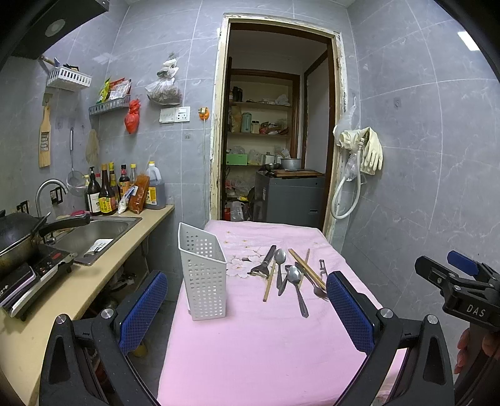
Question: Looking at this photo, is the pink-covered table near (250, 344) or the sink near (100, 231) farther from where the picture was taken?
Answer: sink

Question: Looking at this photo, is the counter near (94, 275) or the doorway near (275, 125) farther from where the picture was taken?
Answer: doorway

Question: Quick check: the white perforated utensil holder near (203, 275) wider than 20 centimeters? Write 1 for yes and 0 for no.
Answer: 0

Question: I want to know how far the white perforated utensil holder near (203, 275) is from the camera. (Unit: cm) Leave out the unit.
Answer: 29.6

